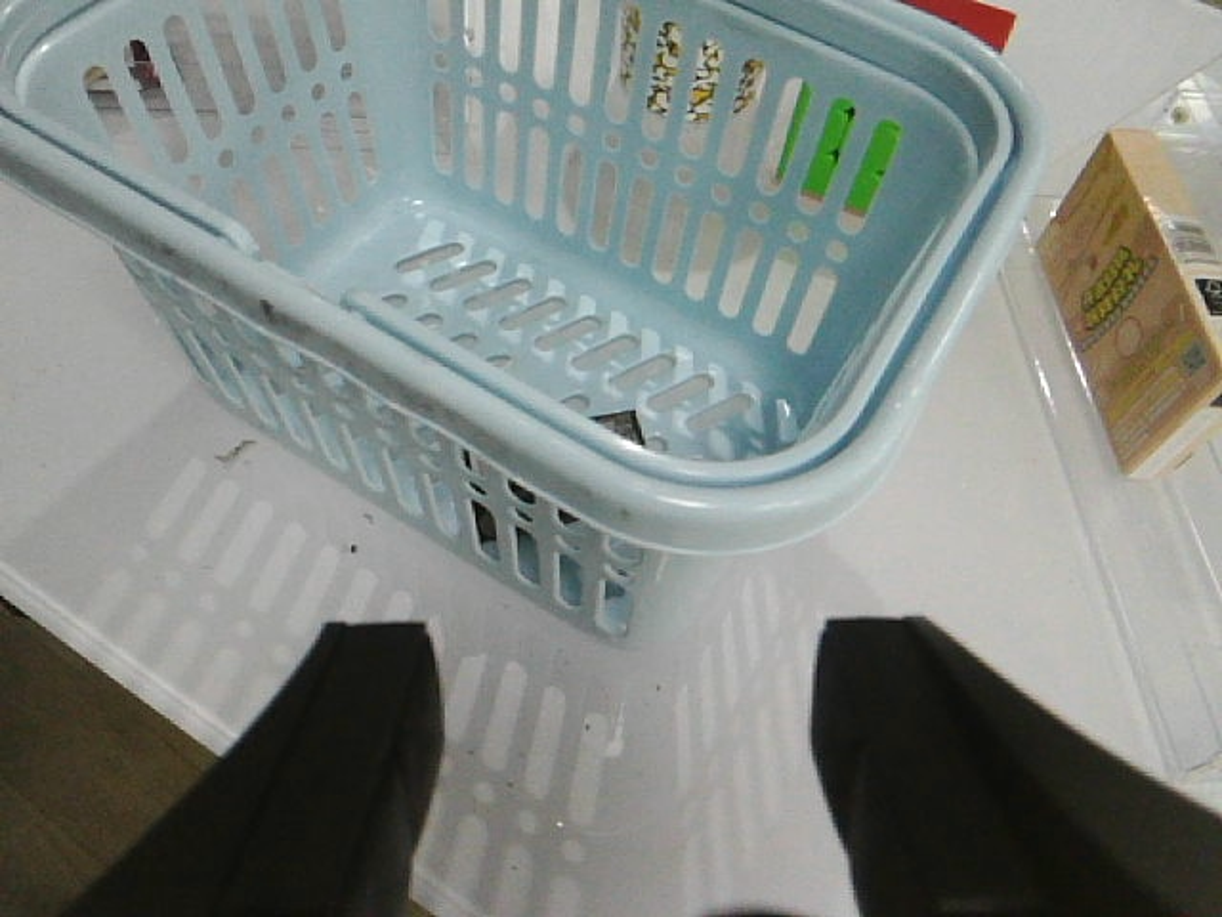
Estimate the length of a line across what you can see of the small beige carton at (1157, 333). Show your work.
Real span ~ 15.8 cm
Edges: (1092, 157), (1199, 445)
Span in the image = sqrt((1199 - 1092)**2 + (445 - 157)**2) = 307 px
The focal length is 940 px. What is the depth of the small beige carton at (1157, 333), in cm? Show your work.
Distance = focal length * real span / span in the image = 940 * 15.8 / 307 = 48.4 cm
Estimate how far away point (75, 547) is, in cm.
39.9
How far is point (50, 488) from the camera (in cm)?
41.3
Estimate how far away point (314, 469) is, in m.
0.427
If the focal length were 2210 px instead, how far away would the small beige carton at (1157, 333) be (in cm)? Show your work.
Distance = focal length * real span / span in the image = 2210 * 15.8 / 307 = 113.7 cm
